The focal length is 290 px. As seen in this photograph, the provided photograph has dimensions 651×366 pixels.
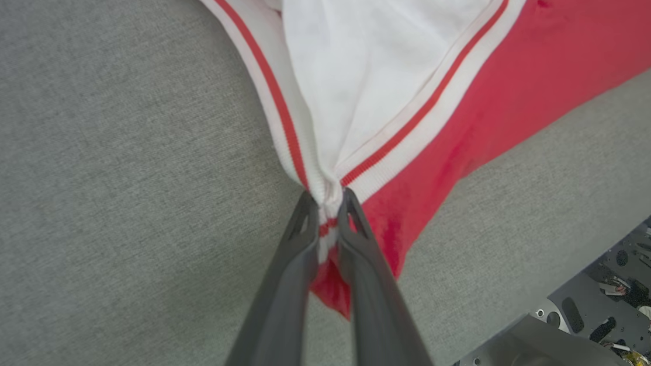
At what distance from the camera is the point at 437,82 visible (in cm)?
14.3

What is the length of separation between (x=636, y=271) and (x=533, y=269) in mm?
403

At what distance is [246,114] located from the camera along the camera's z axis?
0.444 ft

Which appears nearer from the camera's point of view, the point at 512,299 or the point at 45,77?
the point at 45,77

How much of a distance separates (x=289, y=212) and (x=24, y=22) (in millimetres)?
152

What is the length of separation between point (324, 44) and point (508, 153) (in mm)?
123

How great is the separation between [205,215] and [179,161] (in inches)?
1.10

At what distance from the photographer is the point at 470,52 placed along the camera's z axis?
0.147 metres

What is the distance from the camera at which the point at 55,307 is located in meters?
0.124

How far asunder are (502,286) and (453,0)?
16.6 centimetres

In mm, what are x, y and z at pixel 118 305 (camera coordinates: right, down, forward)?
(-97, 58, 130)

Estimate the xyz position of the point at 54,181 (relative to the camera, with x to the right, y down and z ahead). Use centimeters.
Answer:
(-12.3, -0.1, 12.2)

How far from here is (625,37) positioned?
0.170 metres

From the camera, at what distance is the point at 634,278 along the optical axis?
412 millimetres

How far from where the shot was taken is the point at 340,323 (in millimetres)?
153

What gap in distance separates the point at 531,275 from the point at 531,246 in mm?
20

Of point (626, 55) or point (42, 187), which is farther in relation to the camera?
point (626, 55)

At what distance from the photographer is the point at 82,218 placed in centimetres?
12.4

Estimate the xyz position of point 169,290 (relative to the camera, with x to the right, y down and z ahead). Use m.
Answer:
(-0.074, 0.051, 0.133)

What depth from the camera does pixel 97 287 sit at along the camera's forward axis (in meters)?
0.127
